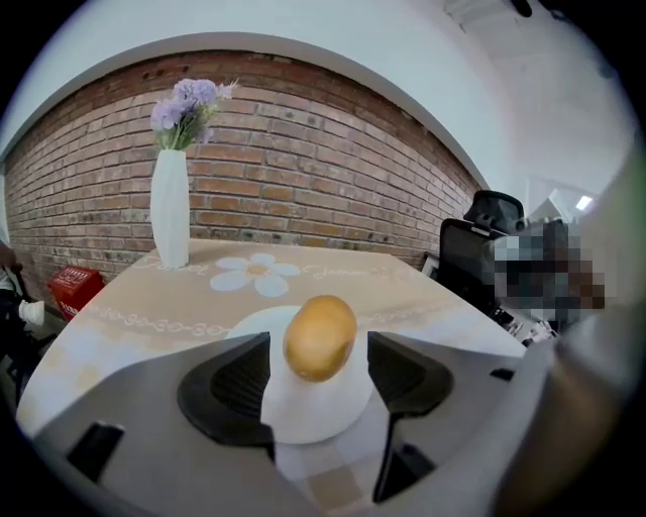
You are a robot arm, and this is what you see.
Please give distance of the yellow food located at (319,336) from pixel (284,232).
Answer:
About 0.569 m apart.
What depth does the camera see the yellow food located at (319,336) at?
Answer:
The camera is 0.077 m from the yellow food located at (319,336).
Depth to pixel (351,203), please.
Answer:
Maybe 0.651 m.
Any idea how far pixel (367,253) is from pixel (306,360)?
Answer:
Approximately 0.543 m.
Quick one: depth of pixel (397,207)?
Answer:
Pixel (397,207) sits about 0.742 m away.
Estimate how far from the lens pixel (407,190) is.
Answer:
It's about 0.720 m away.
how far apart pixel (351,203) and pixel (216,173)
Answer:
Estimated: 0.551 m.
